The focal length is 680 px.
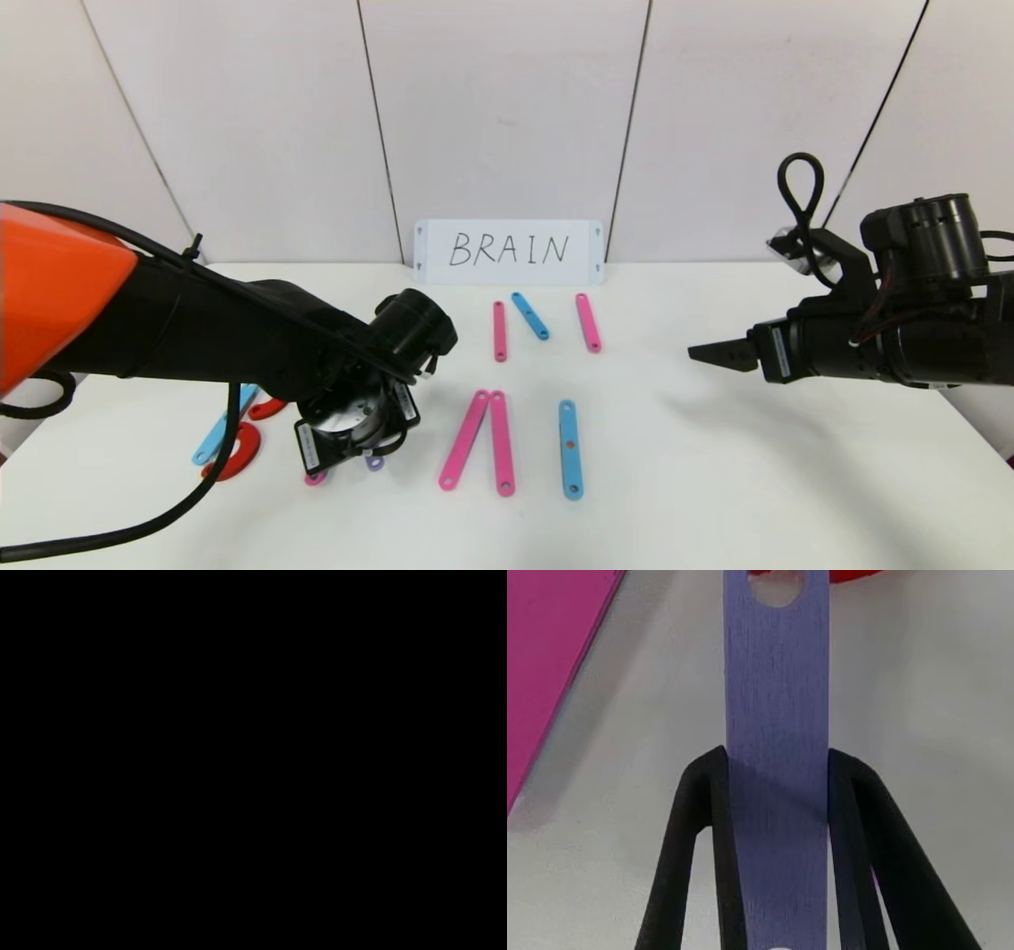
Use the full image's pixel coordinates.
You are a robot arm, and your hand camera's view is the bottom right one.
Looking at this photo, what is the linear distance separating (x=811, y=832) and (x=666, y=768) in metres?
0.04

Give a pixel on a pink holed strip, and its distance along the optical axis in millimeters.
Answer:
[537, 624], 130 millimeters

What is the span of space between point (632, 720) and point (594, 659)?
0.58 inches

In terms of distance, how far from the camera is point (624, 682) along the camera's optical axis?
142 millimetres

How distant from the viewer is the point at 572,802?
5.76 inches

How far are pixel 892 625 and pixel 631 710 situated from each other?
0.06 meters

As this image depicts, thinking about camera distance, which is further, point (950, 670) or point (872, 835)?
point (950, 670)

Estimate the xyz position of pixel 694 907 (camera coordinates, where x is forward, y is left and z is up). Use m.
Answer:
(0.154, 0.015, -0.034)

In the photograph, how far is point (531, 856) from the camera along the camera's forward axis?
5.83 inches

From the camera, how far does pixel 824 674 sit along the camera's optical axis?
0.383 ft

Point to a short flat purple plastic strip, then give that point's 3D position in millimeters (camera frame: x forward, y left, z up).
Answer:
(778, 698), at (117, -3, 10)

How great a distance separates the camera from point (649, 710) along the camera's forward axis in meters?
0.14

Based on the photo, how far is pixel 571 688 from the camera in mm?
141

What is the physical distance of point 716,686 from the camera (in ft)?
0.47

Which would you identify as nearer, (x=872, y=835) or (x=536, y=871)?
(x=872, y=835)

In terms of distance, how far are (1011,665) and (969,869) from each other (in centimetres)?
4.6

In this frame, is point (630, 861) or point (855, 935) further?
point (630, 861)

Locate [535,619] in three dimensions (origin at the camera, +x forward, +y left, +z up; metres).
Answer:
(0.130, 0.044, 0.027)

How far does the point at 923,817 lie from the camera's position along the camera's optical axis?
0.501 ft
